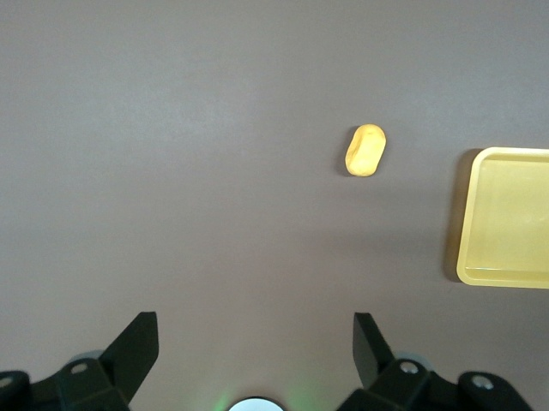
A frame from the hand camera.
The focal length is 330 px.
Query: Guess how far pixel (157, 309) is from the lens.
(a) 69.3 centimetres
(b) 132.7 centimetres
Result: a
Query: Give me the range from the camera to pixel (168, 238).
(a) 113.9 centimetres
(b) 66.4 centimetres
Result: b
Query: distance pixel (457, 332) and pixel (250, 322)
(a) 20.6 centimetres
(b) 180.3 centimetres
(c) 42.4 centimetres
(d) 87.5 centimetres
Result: c
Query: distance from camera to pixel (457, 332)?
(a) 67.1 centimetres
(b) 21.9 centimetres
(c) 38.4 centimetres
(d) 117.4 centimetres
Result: a
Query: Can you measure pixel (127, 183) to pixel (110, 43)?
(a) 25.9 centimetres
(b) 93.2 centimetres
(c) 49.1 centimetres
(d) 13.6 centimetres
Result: a
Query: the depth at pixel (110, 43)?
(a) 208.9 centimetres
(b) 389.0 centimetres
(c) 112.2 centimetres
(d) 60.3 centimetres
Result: d
